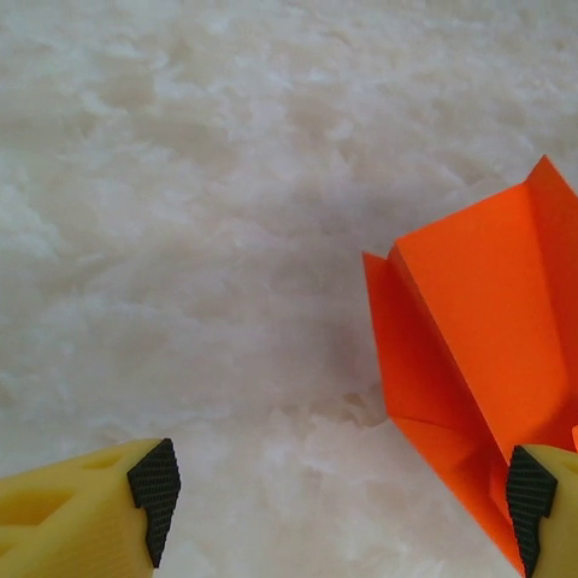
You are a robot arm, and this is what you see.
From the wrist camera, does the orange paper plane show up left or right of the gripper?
right
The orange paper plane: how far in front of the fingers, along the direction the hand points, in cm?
10.2
